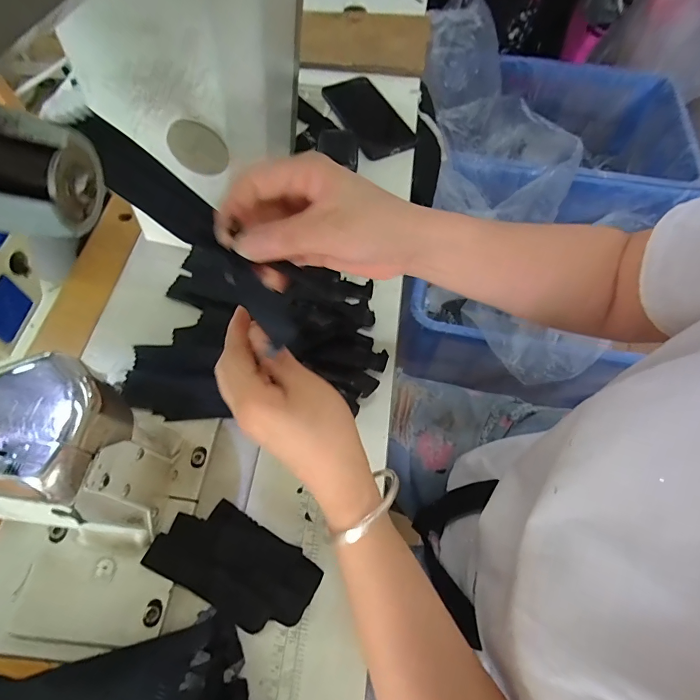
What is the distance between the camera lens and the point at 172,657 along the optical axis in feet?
0.888

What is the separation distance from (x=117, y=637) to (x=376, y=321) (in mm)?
330

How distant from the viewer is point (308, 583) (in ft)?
1.007

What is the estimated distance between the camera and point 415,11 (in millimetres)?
728

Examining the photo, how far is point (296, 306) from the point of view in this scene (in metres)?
0.351

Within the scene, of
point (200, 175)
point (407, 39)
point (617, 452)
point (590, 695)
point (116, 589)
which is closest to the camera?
point (590, 695)

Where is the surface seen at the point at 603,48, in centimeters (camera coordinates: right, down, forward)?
(100.6, -119.5, 155.5)

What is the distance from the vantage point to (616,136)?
107.1 centimetres

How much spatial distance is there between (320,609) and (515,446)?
0.274 m

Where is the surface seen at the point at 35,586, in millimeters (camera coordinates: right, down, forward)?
(-232, 174, 289)

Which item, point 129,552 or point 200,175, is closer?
point 129,552

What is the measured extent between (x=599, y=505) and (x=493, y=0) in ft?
3.859

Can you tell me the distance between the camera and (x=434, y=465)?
517 mm

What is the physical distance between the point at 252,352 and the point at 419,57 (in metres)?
0.612

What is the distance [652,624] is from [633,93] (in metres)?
1.233

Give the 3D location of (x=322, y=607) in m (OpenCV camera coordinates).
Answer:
(-0.022, 0.199, 0.304)

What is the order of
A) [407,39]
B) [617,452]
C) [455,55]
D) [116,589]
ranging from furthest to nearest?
[455,55] > [407,39] > [116,589] > [617,452]

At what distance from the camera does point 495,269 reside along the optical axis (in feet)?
0.951

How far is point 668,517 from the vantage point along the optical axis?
19.0cm

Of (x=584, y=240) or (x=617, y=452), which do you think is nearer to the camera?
(x=617, y=452)

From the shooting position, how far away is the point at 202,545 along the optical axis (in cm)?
30.5

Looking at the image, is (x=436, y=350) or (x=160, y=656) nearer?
(x=160, y=656)

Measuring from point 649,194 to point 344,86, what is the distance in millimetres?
616
